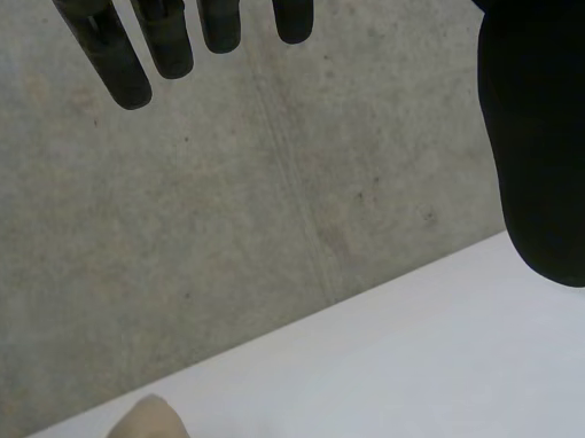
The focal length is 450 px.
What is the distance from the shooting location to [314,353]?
0.570 meters

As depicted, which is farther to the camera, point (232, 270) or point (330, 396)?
point (232, 270)

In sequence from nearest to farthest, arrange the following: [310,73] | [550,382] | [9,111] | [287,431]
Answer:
[550,382], [287,431], [9,111], [310,73]

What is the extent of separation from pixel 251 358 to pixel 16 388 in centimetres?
31.4

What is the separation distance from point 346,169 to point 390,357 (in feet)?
1.082

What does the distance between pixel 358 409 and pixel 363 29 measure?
577mm

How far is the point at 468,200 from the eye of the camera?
79.0 centimetres

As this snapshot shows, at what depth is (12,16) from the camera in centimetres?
59.0

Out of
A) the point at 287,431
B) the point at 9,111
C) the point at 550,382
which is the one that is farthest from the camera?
the point at 9,111

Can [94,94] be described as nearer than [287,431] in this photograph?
No

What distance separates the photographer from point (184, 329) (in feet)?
2.195

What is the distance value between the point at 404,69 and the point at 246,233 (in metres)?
0.381

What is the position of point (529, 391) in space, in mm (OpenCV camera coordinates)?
(192, 140, 360)

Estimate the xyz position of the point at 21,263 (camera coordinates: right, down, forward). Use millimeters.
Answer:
(-361, 59, 608)

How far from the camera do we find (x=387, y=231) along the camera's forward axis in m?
0.750

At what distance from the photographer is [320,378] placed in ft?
1.632

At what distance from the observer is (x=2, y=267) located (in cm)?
60.3

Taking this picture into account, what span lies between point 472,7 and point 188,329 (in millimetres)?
726

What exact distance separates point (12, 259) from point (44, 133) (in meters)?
0.173

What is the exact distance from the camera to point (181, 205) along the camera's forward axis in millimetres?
660

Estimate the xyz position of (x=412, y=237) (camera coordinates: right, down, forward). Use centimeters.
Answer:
(20.5, 3.2, 76.4)

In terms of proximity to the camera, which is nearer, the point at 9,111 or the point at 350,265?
the point at 9,111

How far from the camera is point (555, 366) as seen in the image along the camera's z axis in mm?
379
